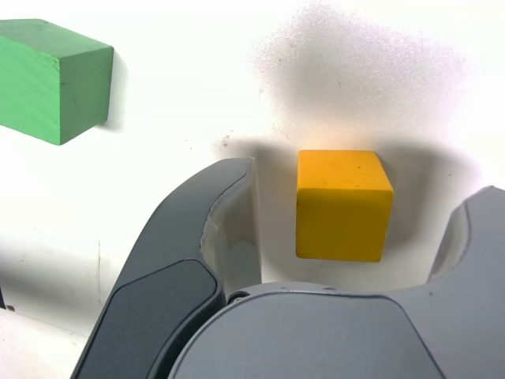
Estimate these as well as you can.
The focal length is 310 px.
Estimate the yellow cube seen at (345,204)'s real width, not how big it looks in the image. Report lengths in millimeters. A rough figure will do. 36 mm
